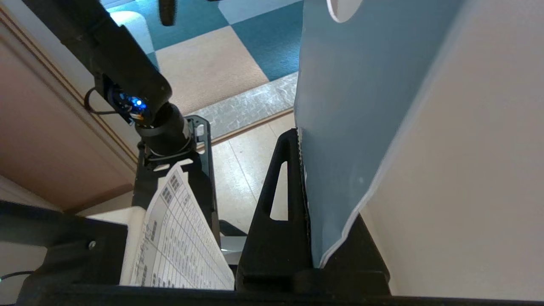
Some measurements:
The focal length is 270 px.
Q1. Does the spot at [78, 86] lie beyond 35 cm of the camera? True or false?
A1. True

